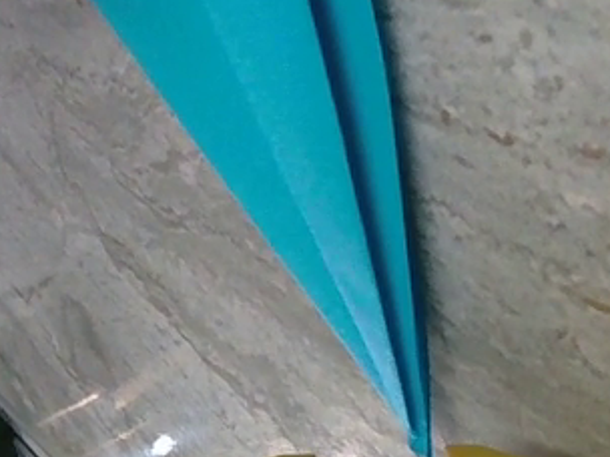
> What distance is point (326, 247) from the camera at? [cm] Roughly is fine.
The depth is 11 cm.
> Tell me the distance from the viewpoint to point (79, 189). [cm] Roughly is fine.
19 cm from the camera.
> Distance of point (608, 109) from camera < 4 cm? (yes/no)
No.
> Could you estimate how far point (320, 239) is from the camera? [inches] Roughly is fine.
Approximately 4 in.
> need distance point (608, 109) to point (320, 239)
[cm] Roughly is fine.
About 5 cm, straight-line.
